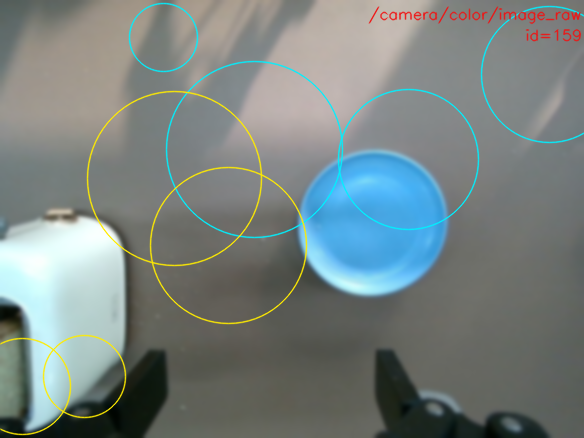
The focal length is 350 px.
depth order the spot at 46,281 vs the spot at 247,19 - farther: spot at 247,19
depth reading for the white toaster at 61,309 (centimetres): 36.6
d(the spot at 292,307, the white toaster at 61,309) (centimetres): 28.9
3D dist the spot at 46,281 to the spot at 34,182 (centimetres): 20.9
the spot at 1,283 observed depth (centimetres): 34.1
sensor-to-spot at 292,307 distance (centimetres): 52.3
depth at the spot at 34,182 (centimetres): 48.5
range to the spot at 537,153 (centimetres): 48.1
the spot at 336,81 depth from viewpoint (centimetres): 46.2
